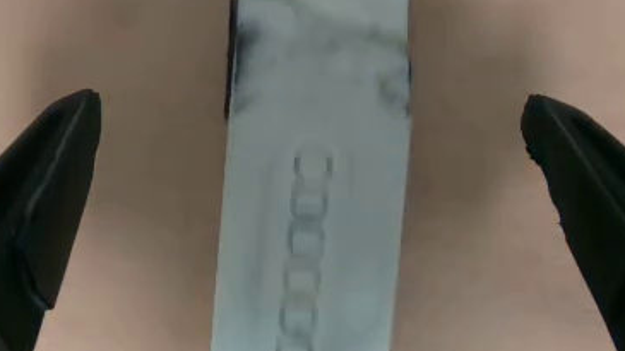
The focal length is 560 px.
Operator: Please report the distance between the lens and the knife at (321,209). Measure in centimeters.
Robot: Roughly 13.4 cm
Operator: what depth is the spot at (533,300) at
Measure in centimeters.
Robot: Roughly 15.8 cm
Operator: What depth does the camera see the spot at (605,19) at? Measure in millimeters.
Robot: Roughly 157 mm
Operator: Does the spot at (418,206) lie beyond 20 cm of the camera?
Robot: No
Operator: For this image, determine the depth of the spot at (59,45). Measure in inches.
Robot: Roughly 5.9 in
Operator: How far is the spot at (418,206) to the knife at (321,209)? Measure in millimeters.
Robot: Roughly 35 mm
